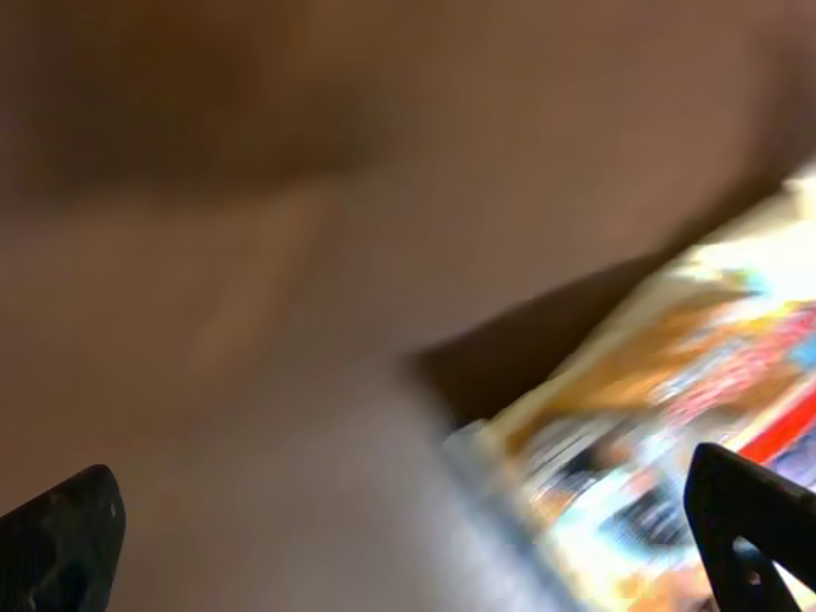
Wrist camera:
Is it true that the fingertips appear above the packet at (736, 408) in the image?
no
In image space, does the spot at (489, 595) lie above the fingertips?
no
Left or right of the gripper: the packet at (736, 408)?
right
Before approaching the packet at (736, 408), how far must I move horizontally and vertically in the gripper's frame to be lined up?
right 11.4cm, then down 3.6cm
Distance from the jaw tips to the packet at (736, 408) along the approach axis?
7.9cm
